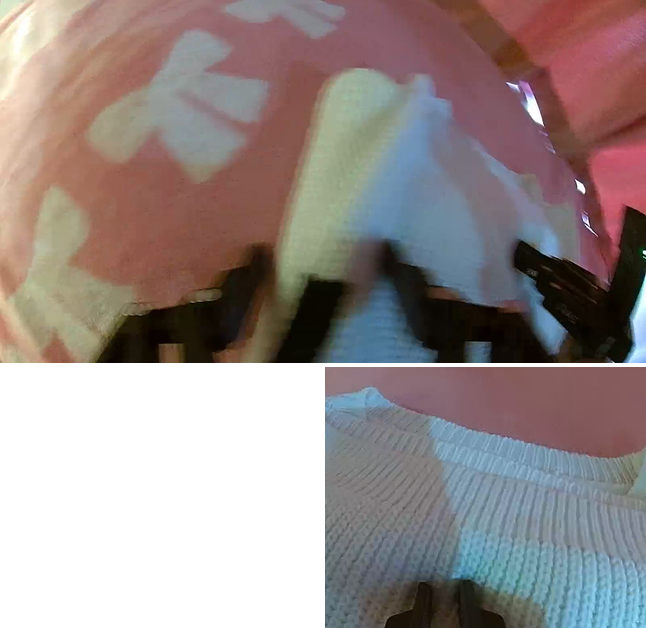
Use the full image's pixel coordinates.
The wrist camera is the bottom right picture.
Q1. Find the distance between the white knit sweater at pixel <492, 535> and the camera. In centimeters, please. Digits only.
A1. 12.7

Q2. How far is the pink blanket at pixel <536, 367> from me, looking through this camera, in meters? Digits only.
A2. 0.209

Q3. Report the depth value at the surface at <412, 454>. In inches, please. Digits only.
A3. 6.1

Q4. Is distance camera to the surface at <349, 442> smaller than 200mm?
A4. Yes

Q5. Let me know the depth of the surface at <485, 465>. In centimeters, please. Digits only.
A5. 15.4

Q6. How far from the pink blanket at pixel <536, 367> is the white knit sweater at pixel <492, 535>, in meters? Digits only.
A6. 0.154

